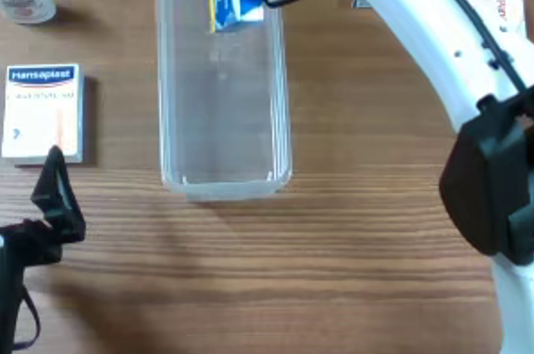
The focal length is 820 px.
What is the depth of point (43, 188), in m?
0.70
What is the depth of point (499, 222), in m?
0.51
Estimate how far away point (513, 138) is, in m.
0.48
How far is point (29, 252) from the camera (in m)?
0.71
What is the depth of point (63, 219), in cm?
70.5
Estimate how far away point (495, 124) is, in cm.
48.2
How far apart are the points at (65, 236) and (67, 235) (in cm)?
0.4
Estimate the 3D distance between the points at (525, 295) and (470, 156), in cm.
15.0
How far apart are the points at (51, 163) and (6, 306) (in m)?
0.13
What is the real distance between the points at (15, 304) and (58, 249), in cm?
6.4
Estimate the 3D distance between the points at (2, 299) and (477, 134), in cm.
40.8
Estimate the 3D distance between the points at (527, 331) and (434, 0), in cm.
26.9
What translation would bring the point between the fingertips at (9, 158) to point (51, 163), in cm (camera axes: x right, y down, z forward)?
4.8, 0.3, -3.8
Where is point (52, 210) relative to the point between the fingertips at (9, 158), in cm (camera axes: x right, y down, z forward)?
5.6, 4.1, -6.5
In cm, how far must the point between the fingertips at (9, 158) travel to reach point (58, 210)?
9.8
